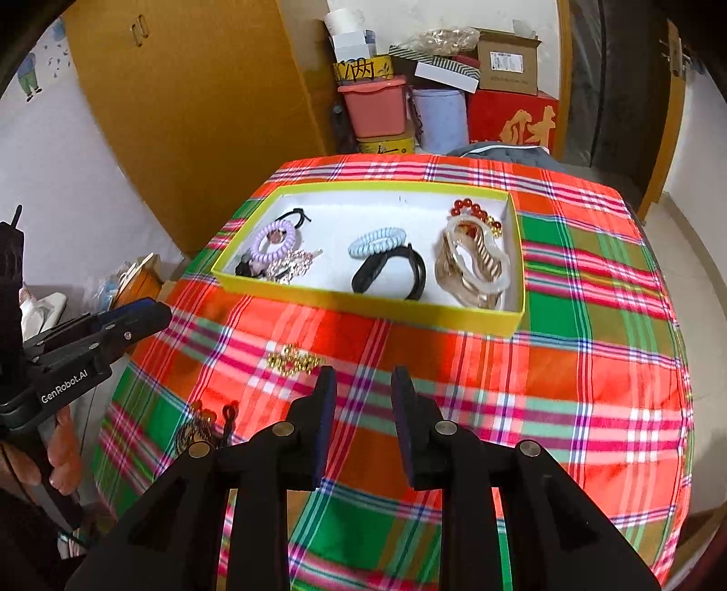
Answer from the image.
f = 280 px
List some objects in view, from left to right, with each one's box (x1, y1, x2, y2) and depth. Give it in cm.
yellow shallow box: [212, 180, 525, 337]; 31.6 cm
black hair tie: [217, 401, 239, 447]; 19.7 cm
purple coil hair tie: [251, 220, 297, 265]; 29.2 cm
yellow shallow box: [333, 55, 394, 85]; 65.7 cm
pink plastic bucket: [338, 76, 406, 138]; 75.2 cm
light blue coil hair tie: [348, 227, 406, 259]; 26.3 cm
black hair tie: [351, 244, 426, 300]; 23.2 cm
yellow shallow box: [358, 121, 415, 154]; 85.7 cm
red bead bracelet: [450, 198, 502, 238]; 25.3 cm
red cardboard box: [468, 90, 558, 150]; 78.0 cm

